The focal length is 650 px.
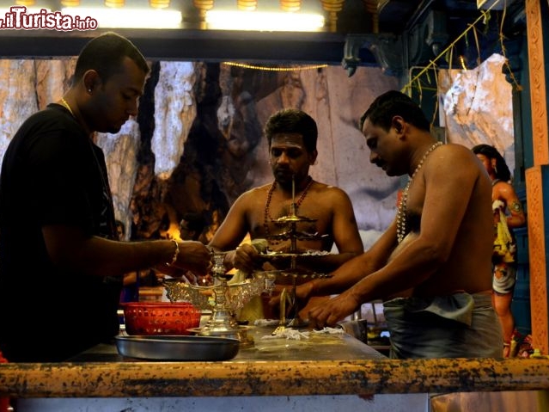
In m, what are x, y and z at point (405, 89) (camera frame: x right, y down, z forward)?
(1.46, -1.31, 7.31)

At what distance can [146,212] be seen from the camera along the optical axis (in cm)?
1740

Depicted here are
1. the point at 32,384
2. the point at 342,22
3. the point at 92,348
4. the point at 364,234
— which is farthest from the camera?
the point at 364,234

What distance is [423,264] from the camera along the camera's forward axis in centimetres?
244

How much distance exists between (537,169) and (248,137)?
12.7 m

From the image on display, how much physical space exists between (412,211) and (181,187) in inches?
598

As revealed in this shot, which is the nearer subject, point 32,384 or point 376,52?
point 32,384

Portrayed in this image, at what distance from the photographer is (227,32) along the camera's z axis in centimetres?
738

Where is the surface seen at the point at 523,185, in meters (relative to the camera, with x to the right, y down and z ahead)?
(2.82, -0.23, 7.38)

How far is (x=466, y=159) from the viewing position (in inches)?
102

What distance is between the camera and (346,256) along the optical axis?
10.7ft

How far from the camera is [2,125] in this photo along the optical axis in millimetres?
17105

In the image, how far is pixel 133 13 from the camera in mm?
7244

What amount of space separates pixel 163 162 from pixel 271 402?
52.4ft

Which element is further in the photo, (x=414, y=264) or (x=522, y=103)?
(x=522, y=103)

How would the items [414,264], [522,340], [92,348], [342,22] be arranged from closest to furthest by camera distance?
[92,348] < [414,264] < [522,340] < [342,22]

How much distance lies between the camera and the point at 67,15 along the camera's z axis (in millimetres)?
7264

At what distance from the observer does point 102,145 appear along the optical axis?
16510 millimetres

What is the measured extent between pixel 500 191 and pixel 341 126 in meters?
10.6

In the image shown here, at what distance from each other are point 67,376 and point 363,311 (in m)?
15.2

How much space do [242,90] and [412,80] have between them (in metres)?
11.3

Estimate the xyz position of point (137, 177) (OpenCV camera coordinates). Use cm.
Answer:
(-355, -74, 1699)

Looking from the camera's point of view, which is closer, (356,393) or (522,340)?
(356,393)
